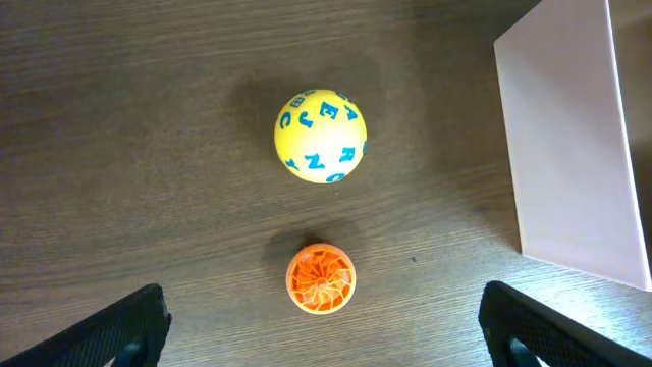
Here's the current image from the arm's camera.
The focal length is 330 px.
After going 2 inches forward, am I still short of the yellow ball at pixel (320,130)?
yes
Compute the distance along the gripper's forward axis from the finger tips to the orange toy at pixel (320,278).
115 millimeters
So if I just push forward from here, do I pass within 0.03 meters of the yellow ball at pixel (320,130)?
yes
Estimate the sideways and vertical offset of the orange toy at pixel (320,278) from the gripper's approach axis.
4 millimeters to the left / 95 millimeters down
